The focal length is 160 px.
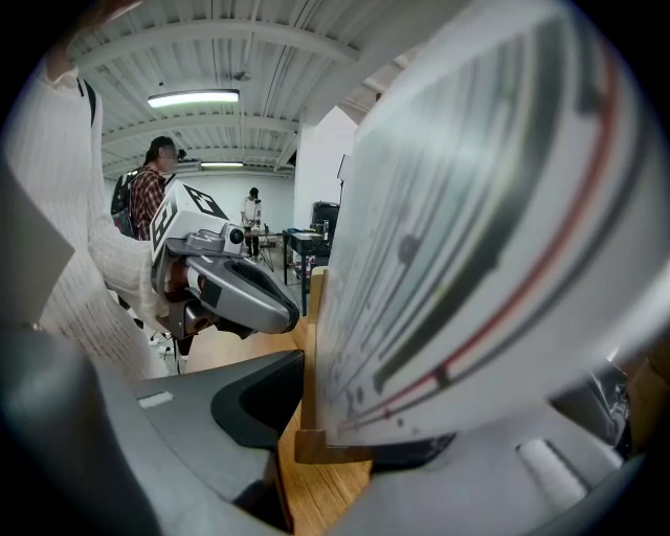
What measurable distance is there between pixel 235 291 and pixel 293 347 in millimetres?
302

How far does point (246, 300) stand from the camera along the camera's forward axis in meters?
0.11

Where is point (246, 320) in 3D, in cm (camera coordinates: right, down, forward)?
(-7.2, 4.0, 11.6)

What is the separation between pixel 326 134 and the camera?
2.37 m

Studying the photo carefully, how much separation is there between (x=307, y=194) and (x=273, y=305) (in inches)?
116.39

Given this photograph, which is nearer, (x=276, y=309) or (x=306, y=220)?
(x=276, y=309)

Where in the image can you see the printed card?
(472, 242)

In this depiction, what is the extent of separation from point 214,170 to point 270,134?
2.27 metres

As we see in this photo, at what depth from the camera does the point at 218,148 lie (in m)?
2.79

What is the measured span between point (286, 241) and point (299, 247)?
77.2cm

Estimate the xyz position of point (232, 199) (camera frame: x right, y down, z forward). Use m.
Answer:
(-3.037, -2.148, 3.979)

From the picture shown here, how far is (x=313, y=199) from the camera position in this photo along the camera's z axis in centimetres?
278.6

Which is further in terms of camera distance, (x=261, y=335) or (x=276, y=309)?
(x=261, y=335)

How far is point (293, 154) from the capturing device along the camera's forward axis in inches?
137.47

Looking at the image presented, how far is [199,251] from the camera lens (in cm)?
12.2

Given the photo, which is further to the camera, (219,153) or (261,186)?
(261,186)

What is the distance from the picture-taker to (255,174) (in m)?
4.05

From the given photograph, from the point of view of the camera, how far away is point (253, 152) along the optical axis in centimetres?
333.1
